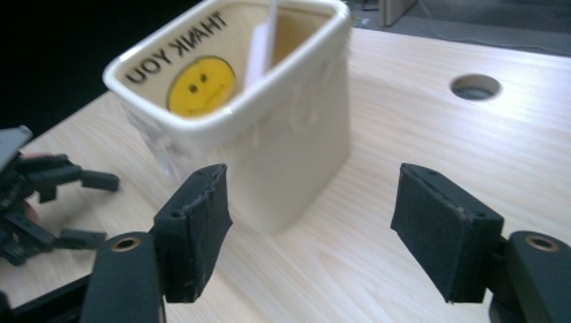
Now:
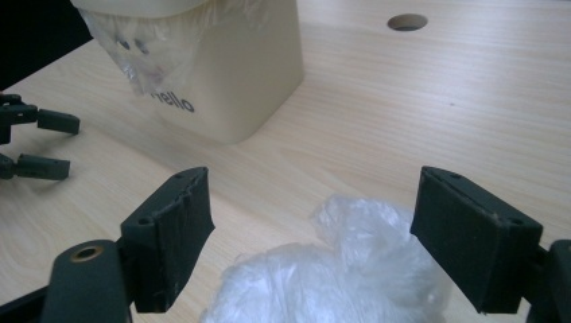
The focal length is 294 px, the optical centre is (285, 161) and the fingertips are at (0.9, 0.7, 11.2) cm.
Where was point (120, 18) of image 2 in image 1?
[155, 131]
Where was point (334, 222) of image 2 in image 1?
out of view
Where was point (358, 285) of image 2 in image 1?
out of view
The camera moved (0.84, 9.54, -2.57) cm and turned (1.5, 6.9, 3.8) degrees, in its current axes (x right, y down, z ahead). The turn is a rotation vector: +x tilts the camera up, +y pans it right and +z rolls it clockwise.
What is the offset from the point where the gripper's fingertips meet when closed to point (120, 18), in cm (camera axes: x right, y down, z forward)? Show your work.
Match in image 1: (155, 131)
Lens distortion: small
With the camera's turn undone = (155, 131) rotated by (-1.5, -6.9, -3.8) degrees = (109, 148)
Shift in y = 148 - 18 = 130 px
Pixels from centre = 148 - 161 = -13 px
Depth = (focal length * move down - pixels from centre * move ahead) / shift = (294 * 9.54 - (-13) * (-2.57)) / 130 = (2804.76 - 33.41) / 130 = 2771.35 / 130 = 21.3 cm
Right of the camera ≈ -12.1 cm
Down from the camera ≈ -10.5 cm
Offset = (right, down, depth) - fingertips = (-12.1, -10.5, 21.3) - (0.9, 0.7, 11.2) = (-13.0, -11.2, 10.1) cm
Between the fingers? no
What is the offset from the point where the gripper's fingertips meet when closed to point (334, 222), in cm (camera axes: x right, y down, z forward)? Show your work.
Match in image 1: out of view, so can't triangulate
Depth by eye ≈ 15.5 cm
Right of the camera = (x - centre x) * depth / focal length = (334 - 285) * 15.5 / 294 = 2.6 cm
Down from the camera = (y - centre y) * depth / focal length = (222 - 161) * 15.5 / 294 = 3.2 cm
Offset = (right, down, depth) - fingertips = (2.6, 3.2, 15.5) - (0.9, 0.7, 11.2) = (1.7, 2.5, 4.3) cm
Between the fingers? no
